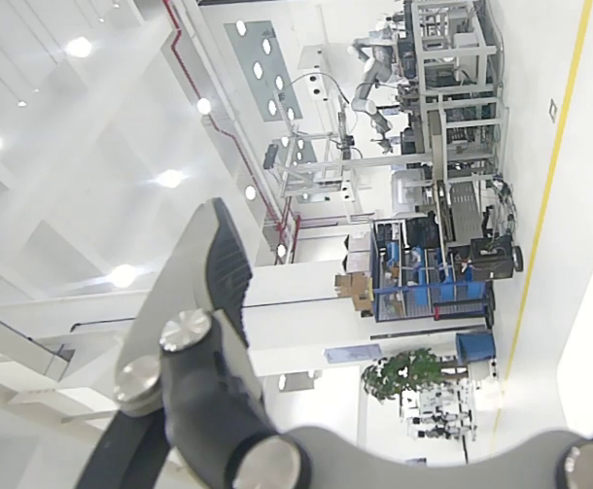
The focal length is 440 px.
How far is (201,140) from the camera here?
24.354ft

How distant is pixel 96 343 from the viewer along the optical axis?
5.277 m

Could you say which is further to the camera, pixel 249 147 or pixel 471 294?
pixel 249 147

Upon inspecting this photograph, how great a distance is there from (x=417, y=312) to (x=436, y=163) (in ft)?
8.532

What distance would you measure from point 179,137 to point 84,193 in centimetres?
173.5

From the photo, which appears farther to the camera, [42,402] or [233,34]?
[233,34]

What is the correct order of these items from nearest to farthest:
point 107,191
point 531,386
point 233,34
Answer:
point 531,386, point 107,191, point 233,34

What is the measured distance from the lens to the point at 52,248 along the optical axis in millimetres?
5950

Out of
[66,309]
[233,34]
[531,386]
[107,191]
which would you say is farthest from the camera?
[233,34]

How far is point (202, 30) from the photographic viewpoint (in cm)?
721.0

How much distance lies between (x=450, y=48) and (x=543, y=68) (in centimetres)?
131.9

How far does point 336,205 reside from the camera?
8263 mm

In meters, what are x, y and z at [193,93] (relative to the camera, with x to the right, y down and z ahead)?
(-1.516, -2.423, 7.336)

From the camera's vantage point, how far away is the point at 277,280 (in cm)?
721.5

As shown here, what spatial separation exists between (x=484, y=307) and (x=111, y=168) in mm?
5224

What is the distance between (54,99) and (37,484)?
159.70 inches

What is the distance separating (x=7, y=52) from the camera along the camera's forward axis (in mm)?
4332

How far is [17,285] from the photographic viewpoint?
17.529ft

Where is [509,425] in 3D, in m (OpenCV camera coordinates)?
(2.822, 2.408, 5.619)

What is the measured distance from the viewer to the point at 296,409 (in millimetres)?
8338

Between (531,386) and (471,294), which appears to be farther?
(471,294)

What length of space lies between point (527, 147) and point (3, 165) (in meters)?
4.973

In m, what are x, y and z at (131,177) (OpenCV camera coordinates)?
(-2.057, -0.988, 6.730)
